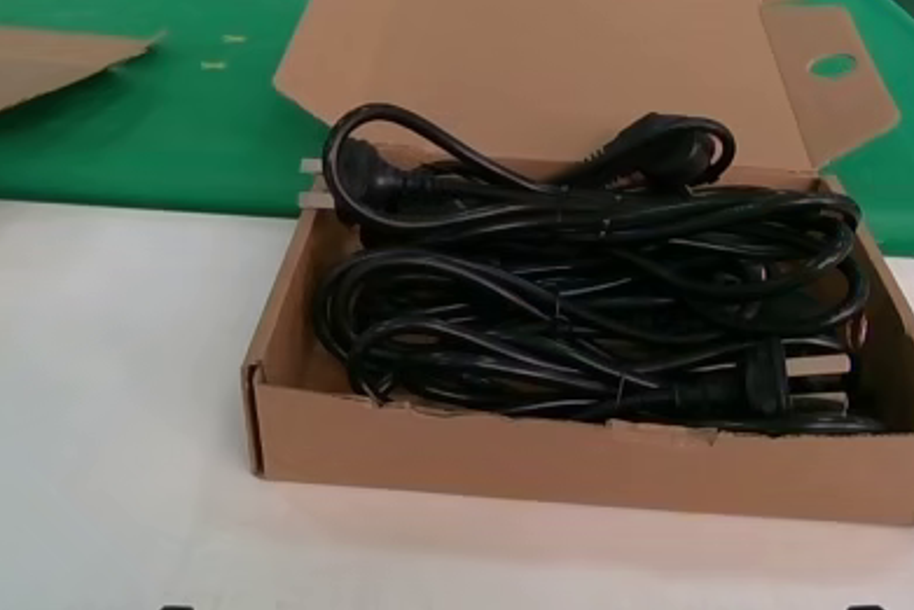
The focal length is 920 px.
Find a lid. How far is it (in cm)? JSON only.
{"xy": [527, 50], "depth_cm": 52.2}
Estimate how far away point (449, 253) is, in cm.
37.7
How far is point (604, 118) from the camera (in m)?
0.48
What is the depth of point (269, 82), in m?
0.60
